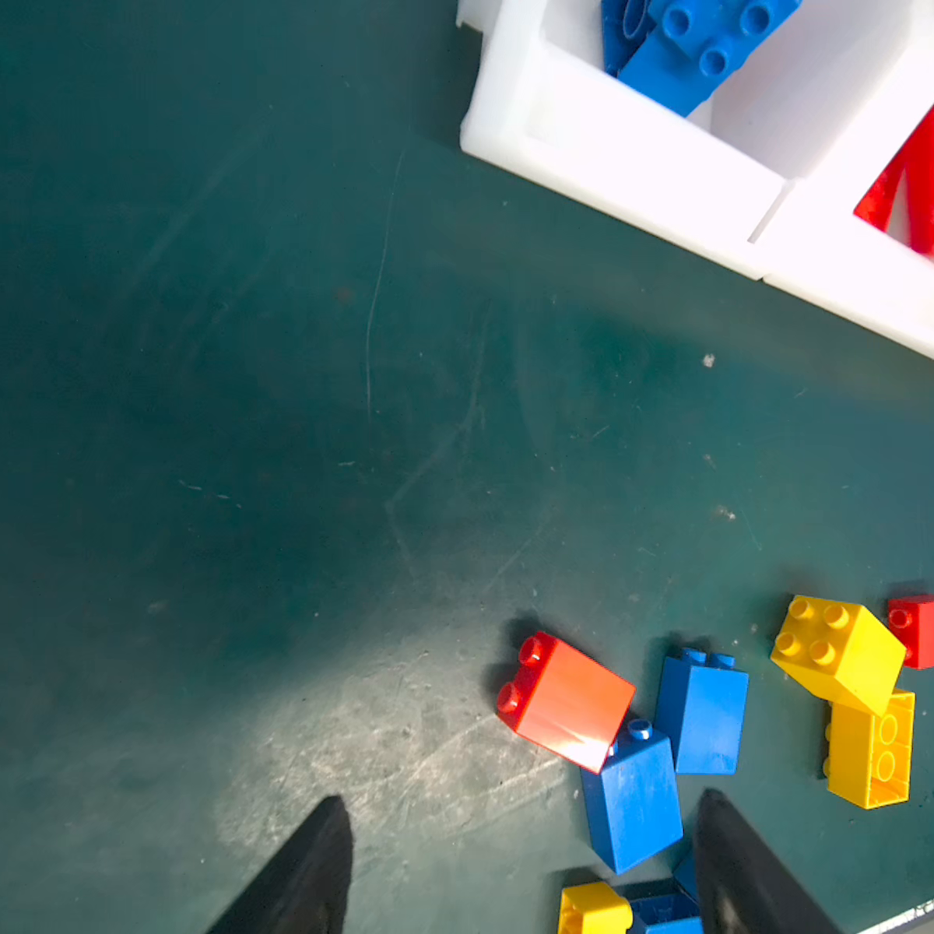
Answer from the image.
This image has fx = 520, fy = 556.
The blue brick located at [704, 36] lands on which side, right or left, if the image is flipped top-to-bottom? right
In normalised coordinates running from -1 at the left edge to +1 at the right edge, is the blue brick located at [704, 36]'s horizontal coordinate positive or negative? positive
